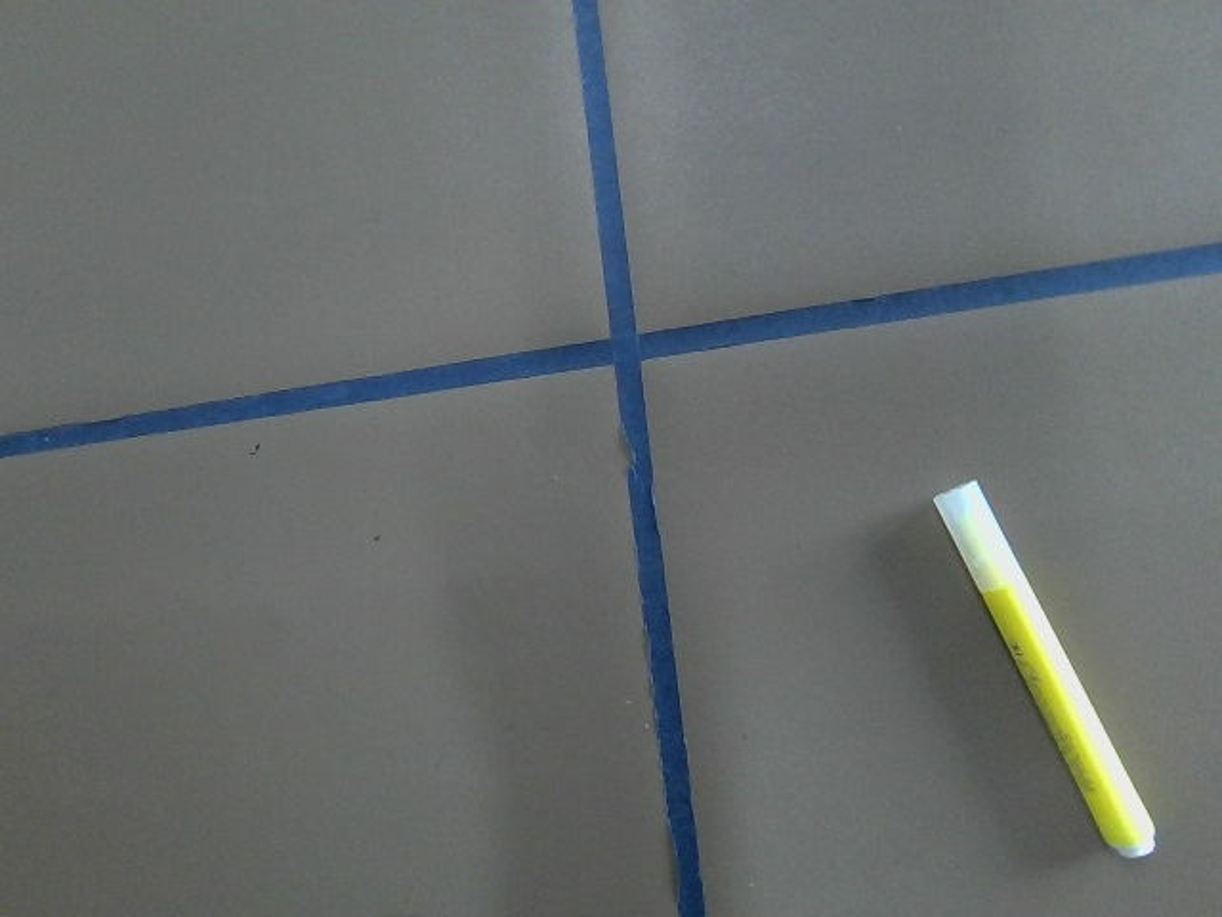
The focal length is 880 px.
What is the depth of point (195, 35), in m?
0.38
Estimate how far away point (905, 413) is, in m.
0.32
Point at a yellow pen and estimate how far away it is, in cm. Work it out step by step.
Position in the image: (1045, 667)
Edges: (955, 488), (1140, 856)
Size in the image = √((1140 - 955)² + (856 - 488)²) = 412 px
Real size ≈ 13.4 cm
Distance = focal length · real size / size in the image = 880 · 13.4 / 412 = 28.6 cm
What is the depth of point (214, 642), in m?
0.37
